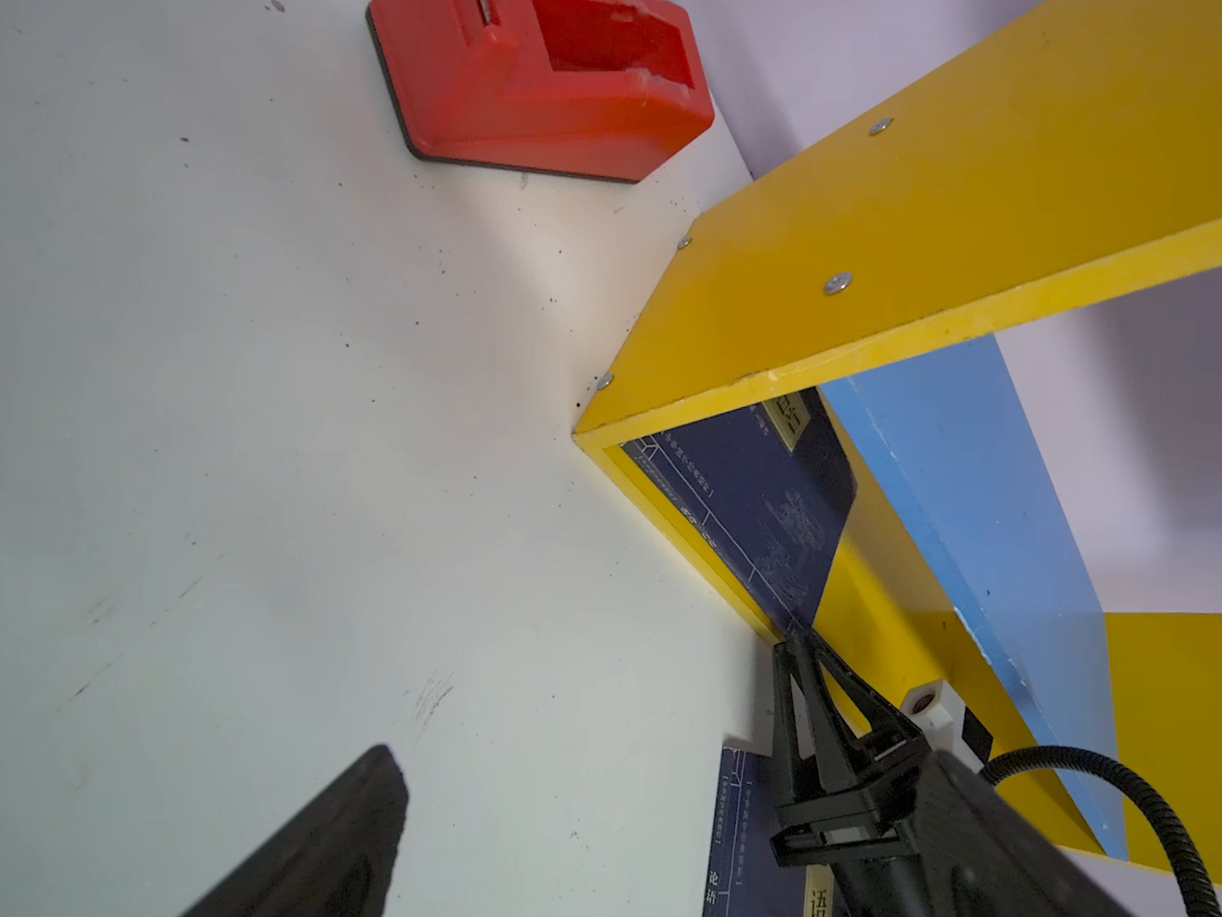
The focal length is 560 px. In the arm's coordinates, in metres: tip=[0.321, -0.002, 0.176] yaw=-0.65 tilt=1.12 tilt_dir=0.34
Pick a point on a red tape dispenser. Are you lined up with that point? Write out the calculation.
Red tape dispenser: pixel (543, 70)
Where the gripper would land if lowered vertically: (319, 730)
Offset right in the picture ~ 0.008 m
Offset up in the picture ~ 0.240 m
Picture right, in the arm's axes = (cos(yaw), sin(yaw)) = (cos(-0.65), sin(-0.65)) = (0.796, -0.605)
Picture up, in the arm's axes = (-sin(yaw), cos(yaw)) = (0.605, 0.796)
Move = offset right * picture right + offset up * picture up = 0.008 * (0.796, -0.605) + 0.240 * (0.605, 0.796) = (0.152, 0.186) m
Target = tip + move = (0.321, -0.002) + (0.152, 0.186) = (0.473, 0.184) m
Distance to move = sqrt(0.152**2 + 0.186**2) = 0.240 m
Lined up (within 0.02 m)? 0.240 >= 0.02, so no
